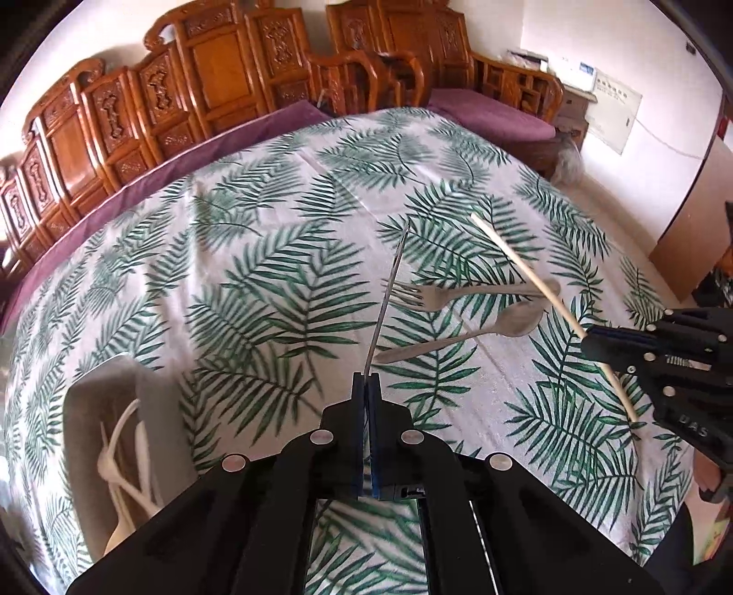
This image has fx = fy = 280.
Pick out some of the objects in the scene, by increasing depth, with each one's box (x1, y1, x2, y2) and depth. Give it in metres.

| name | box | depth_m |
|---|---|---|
| spoon | [374, 299, 548, 363] | 0.214 |
| fork | [389, 278, 560, 312] | 0.231 |
| purple seat cushion | [427, 89, 555, 143] | 0.681 |
| clear plastic bag | [551, 133, 584, 186] | 1.122 |

